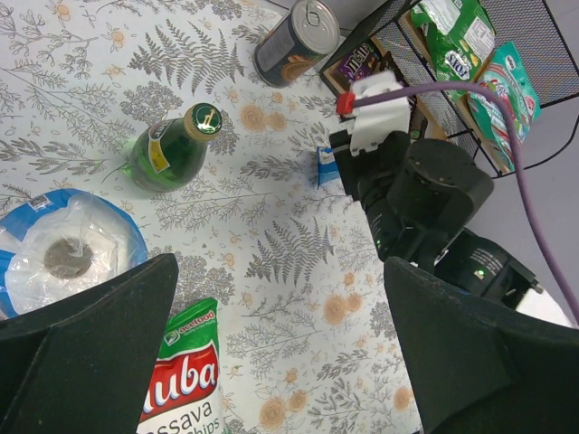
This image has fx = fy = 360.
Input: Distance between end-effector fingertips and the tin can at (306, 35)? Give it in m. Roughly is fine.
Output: 0.38
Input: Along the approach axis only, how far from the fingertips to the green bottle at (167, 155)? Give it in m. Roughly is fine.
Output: 0.16
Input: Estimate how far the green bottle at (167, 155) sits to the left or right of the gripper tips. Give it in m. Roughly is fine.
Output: left 0.10
